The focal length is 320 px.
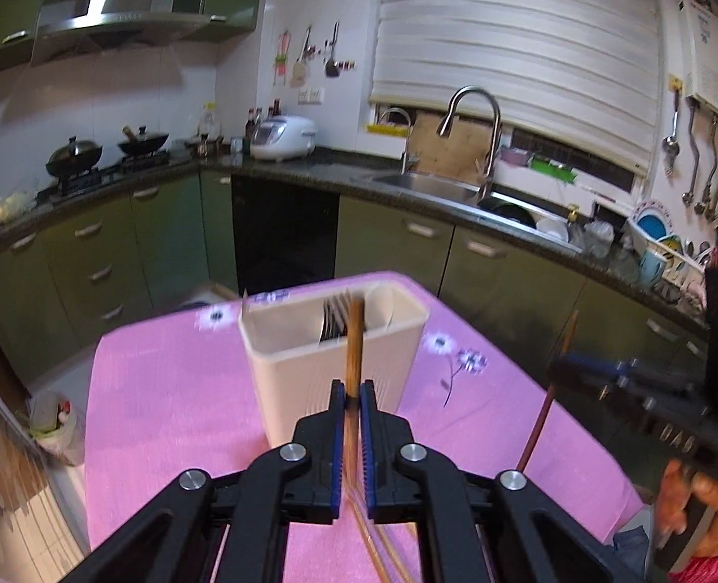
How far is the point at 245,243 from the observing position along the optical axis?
1434mm

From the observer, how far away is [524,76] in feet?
3.363

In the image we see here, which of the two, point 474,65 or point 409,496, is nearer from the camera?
point 409,496

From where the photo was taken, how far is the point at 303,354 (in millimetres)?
203

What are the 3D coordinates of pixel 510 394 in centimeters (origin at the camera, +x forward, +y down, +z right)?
(39.0, 13.8, 20.9)

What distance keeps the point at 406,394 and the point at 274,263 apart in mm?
1112

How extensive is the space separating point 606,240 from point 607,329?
16.42 inches

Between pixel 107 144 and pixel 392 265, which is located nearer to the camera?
pixel 392 265

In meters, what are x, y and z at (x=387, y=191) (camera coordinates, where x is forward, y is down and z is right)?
(0.963, -0.312, 0.088)

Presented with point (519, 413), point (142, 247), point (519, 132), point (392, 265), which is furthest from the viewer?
point (142, 247)

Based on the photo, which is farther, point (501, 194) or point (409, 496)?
point (501, 194)

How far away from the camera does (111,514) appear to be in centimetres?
18.0

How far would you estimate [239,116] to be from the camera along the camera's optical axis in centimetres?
172.5

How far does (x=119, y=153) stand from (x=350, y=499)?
204.9 centimetres

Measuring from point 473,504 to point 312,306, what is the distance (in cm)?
21.7

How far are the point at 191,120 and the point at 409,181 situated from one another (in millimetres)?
1585

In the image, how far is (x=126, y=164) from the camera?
1.271 m

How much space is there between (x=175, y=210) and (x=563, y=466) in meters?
1.718

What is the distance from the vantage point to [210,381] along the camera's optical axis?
36.1 cm

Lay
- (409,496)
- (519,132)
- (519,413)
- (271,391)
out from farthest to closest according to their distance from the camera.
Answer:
(519,132), (519,413), (271,391), (409,496)

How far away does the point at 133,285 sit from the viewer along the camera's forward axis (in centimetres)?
130.4

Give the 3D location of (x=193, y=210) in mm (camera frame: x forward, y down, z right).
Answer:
(1482, -438, -859)

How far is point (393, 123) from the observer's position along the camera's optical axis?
1461 millimetres
